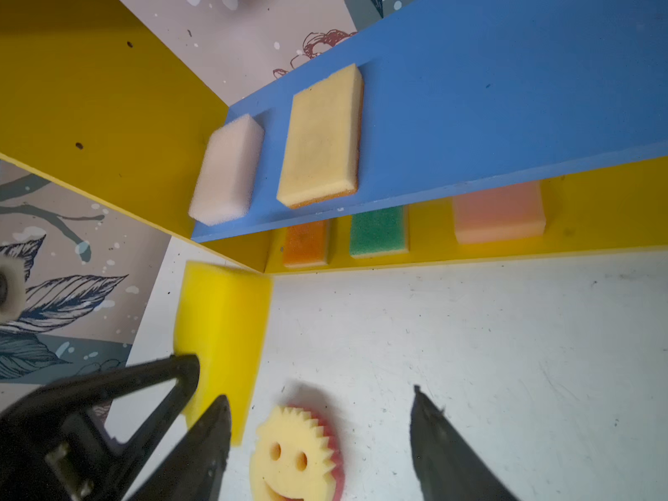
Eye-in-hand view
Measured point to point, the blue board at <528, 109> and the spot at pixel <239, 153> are twenty-five centimetres apart.
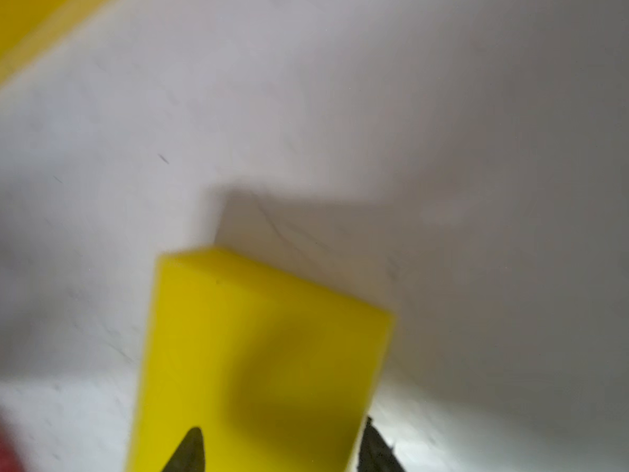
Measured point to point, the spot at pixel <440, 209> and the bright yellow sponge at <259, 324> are six centimetres apart.
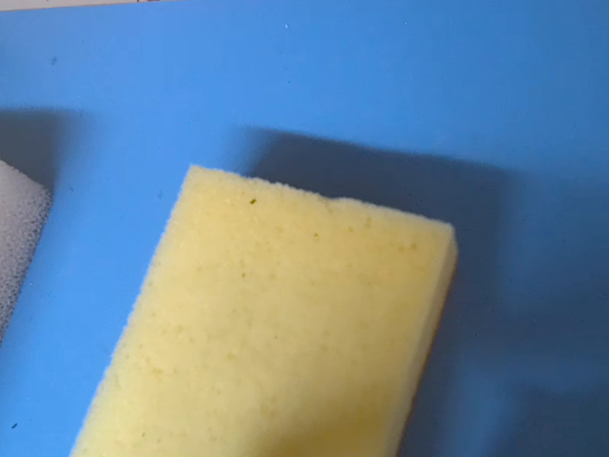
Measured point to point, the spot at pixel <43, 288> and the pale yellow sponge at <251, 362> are nine centimetres apart.
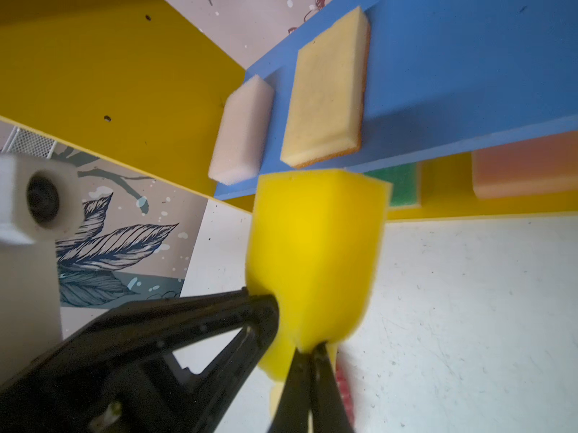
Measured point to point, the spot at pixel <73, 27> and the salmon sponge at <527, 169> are forty-three centimetres apart.
